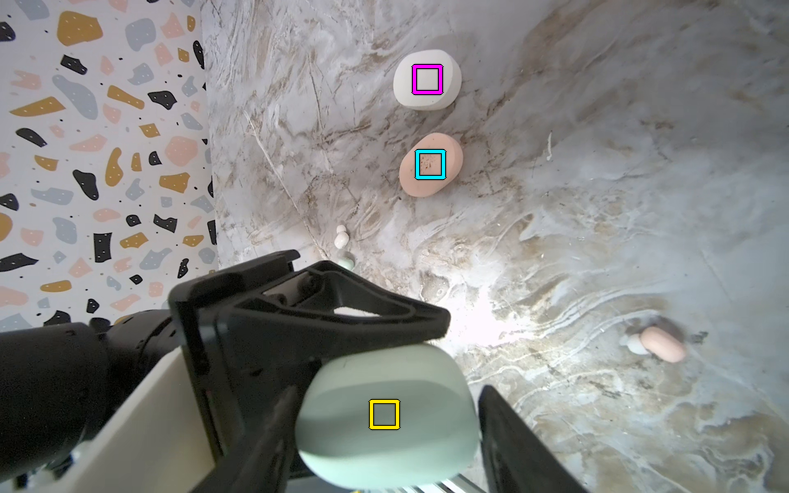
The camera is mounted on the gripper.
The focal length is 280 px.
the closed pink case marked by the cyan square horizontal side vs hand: Right.
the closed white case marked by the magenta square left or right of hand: Right.
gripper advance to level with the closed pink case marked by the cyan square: 17.9 cm.
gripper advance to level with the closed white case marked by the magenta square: 20.3 cm.
